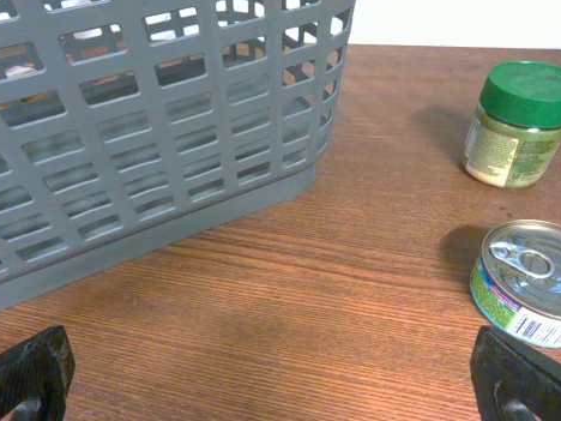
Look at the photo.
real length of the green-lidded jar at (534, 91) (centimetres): 10.0
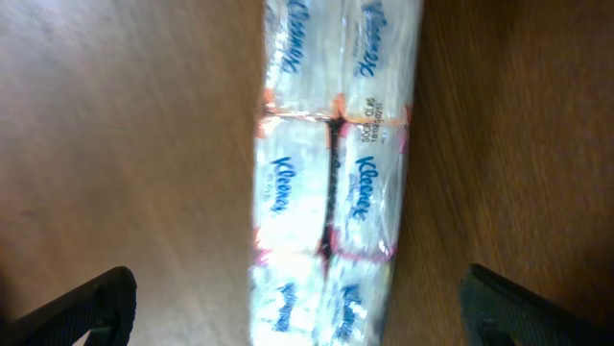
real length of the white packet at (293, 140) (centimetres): 5.3
